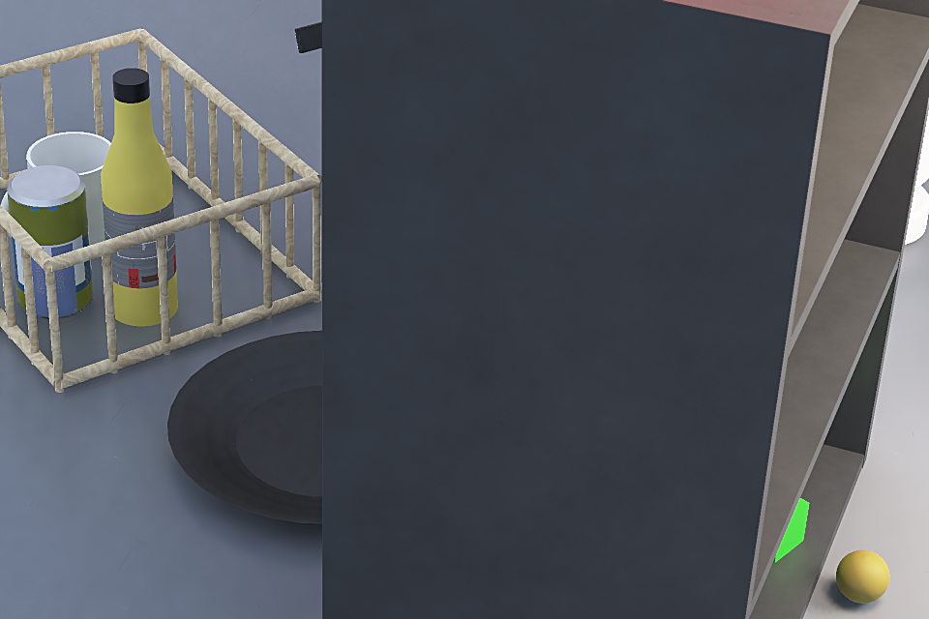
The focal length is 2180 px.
spatial distance the can near (55, 229) to the ball near (862, 576):
0.74 metres
true distance the bottle near (137, 203) to the spot at pixel (146, 24):
0.59 metres
farther from camera (the can near (55, 229) vs the spot at pixel (146, 24)):
The spot at pixel (146, 24)
